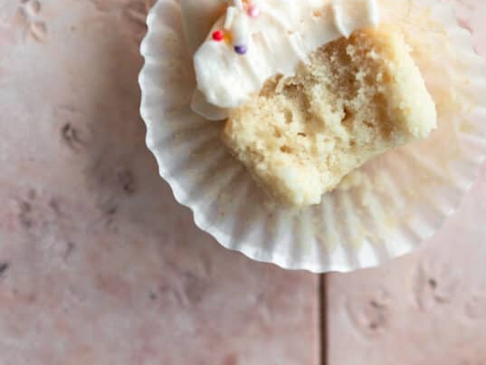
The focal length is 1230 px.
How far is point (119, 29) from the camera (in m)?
0.248
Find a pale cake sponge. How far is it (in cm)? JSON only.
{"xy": [331, 116], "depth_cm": 22.2}
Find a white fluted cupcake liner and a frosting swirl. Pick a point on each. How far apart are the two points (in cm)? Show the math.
White fluted cupcake liner: at (373, 187), depth ≈ 23.5 cm
Frosting swirl: at (271, 18), depth ≈ 21.7 cm
Gap in the image plane ≈ 3.6 cm
Depth gap = 23.5 - 21.7 = 1.8 cm
Total distance = √(gap in the image plane² + depth gap²) = √(3.6² + 1.8²) = 4.0 cm
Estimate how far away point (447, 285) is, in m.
0.252
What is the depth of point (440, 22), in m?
0.234
